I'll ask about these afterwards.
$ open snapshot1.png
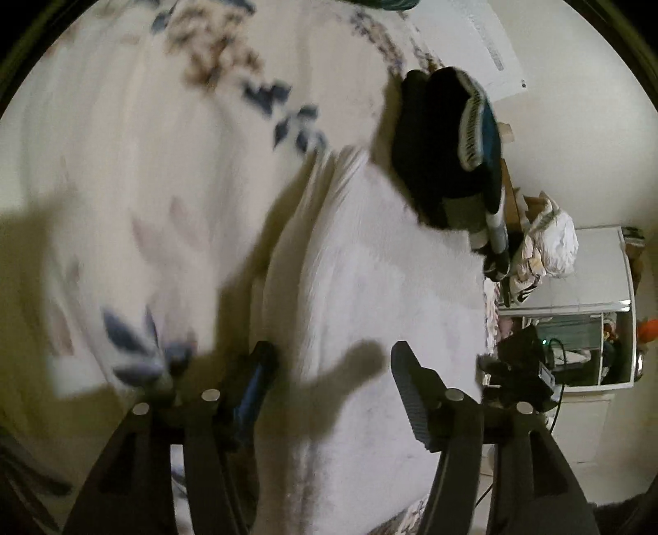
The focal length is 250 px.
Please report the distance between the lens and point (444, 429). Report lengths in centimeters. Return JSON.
{"estimate_cm": 6.6}
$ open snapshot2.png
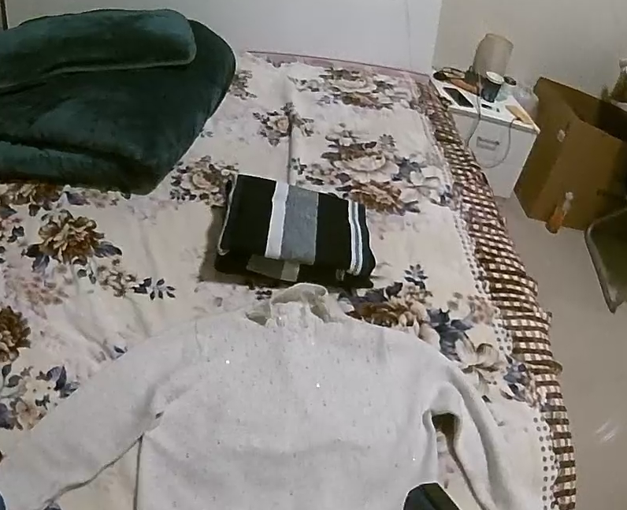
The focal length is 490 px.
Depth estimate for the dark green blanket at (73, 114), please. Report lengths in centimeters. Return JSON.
{"estimate_cm": 101.7}
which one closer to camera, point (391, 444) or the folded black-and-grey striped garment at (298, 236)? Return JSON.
{"estimate": "point (391, 444)"}
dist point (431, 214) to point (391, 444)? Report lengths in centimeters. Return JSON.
{"estimate_cm": 62.5}
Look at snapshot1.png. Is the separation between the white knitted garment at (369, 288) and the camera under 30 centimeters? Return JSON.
{"estimate": true}
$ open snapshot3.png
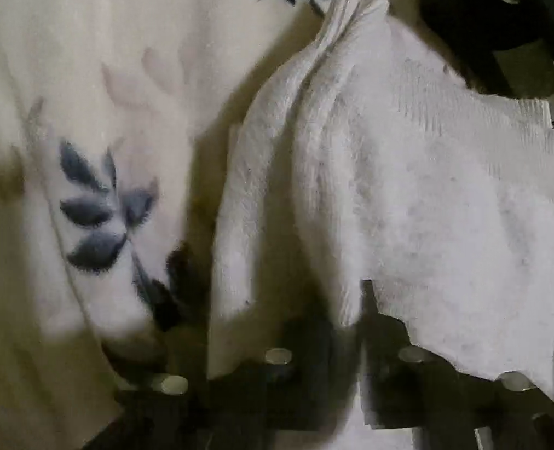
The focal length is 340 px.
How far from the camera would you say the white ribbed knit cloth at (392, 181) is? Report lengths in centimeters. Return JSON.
{"estimate_cm": 13.4}
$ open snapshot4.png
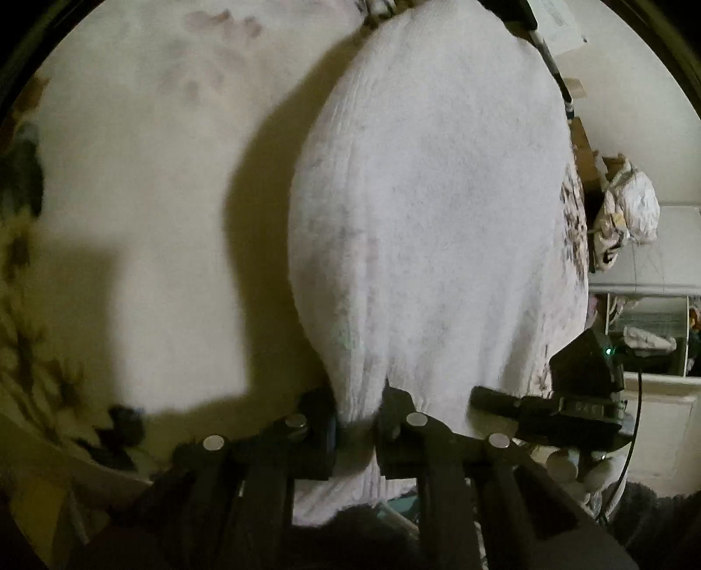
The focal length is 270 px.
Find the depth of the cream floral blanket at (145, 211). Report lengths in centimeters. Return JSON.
{"estimate_cm": 7.0}
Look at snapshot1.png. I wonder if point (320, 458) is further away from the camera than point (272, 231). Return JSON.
{"estimate": false}
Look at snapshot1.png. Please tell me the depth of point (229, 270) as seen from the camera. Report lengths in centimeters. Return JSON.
{"estimate_cm": 10.9}
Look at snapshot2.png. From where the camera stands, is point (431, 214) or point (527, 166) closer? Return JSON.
{"estimate": "point (431, 214)"}
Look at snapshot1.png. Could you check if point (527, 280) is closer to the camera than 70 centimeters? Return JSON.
{"estimate": false}
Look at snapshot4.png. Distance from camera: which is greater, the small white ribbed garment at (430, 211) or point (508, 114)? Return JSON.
{"estimate": "point (508, 114)"}
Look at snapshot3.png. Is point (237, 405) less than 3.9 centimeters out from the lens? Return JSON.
{"estimate": false}
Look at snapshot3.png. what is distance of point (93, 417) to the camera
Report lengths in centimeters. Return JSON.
{"estimate_cm": 10.3}
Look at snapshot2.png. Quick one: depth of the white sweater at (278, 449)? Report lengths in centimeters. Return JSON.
{"estimate_cm": 68.1}
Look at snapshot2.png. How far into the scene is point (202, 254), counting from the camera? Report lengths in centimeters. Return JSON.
{"estimate_cm": 95.5}
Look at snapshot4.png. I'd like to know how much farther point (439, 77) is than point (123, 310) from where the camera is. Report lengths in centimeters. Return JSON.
{"estimate_cm": 4.6}
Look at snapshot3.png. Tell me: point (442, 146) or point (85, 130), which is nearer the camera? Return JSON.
{"estimate": "point (85, 130)"}
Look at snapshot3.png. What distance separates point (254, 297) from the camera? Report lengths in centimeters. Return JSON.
{"estimate_cm": 11.7}
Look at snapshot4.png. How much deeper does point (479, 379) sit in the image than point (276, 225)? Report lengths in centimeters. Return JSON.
{"estimate_cm": 8.5}
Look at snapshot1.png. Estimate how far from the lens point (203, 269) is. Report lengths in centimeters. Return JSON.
{"estimate_cm": 10.0}
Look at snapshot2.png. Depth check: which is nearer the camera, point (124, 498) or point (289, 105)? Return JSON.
{"estimate": "point (124, 498)"}
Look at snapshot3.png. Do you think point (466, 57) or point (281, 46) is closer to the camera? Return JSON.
{"estimate": "point (281, 46)"}
